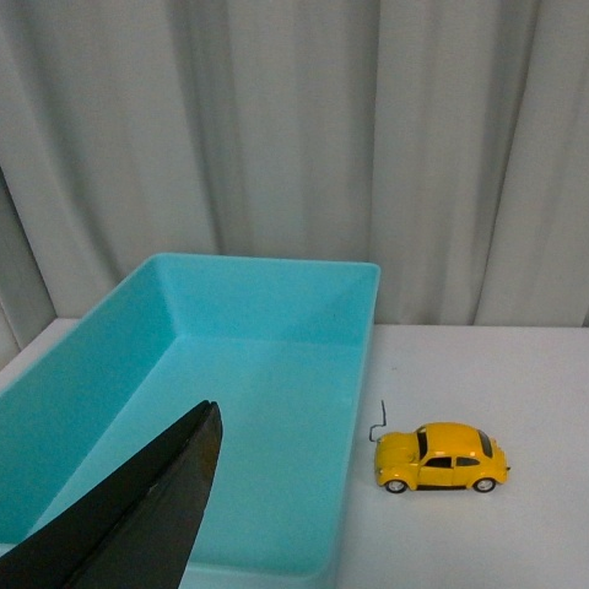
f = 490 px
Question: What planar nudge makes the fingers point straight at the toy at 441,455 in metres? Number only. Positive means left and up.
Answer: (-0.048, -0.217)

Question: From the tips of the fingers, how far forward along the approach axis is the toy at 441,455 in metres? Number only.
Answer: 0.185

